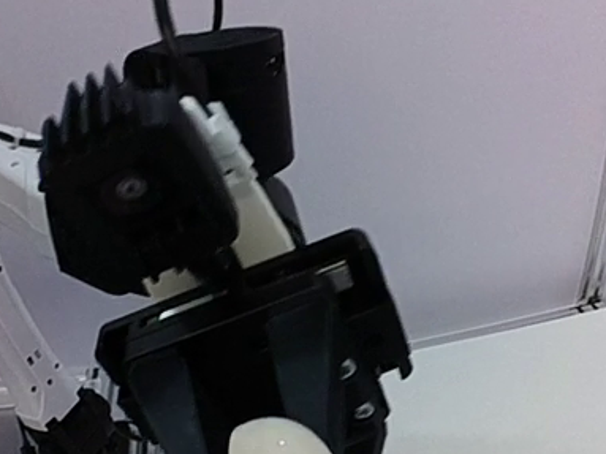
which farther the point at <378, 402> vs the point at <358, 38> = The point at <358, 38>
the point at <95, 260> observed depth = 0.135 m
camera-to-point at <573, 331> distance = 0.717 m
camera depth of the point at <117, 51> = 0.551 m
